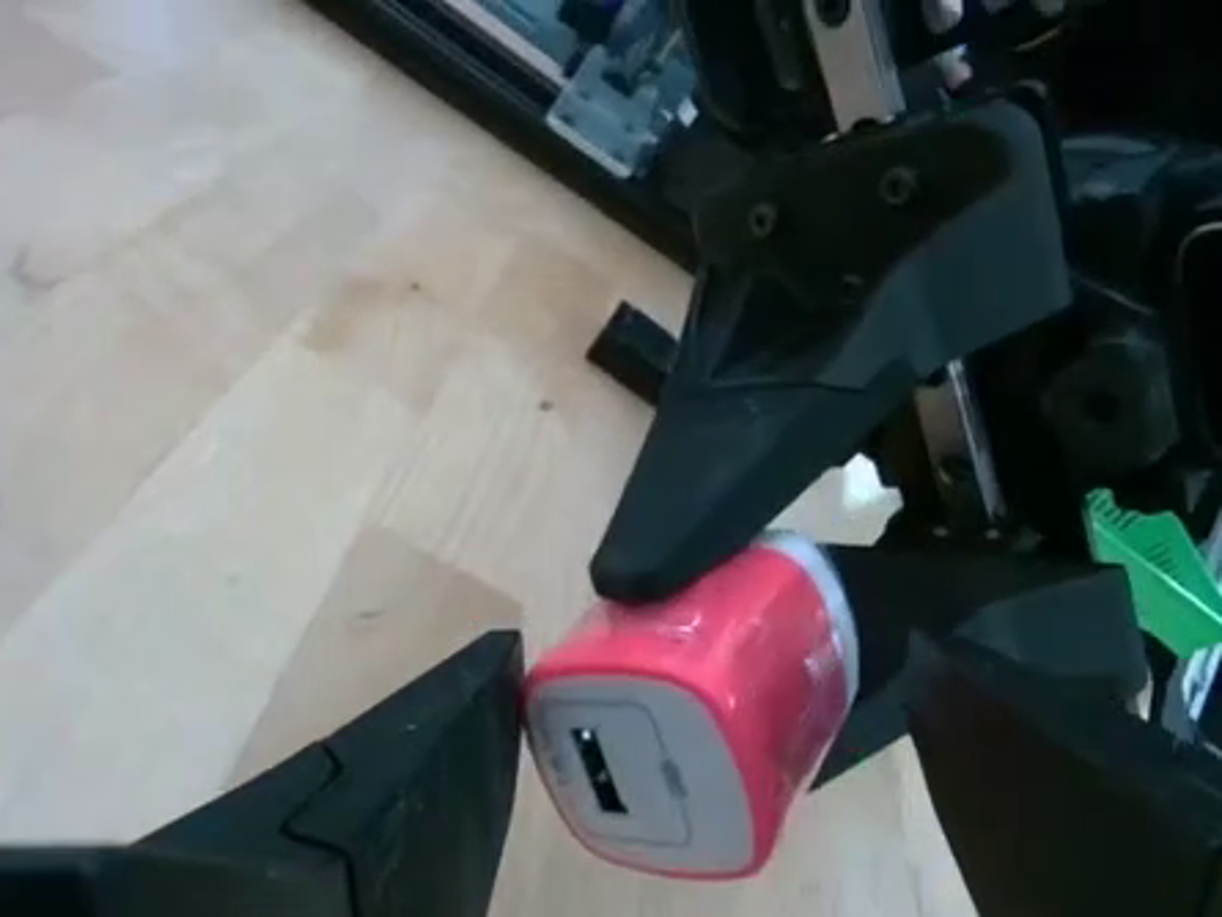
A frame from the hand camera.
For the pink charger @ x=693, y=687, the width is 4.2 centimeters.
